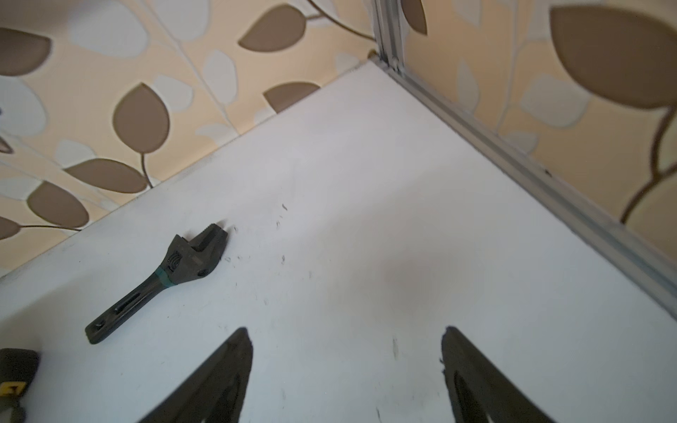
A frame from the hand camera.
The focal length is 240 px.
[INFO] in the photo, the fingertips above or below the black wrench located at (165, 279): below
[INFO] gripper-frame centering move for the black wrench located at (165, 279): left: 217 millimeters and down: 116 millimeters
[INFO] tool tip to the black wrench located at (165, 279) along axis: 160 millimeters
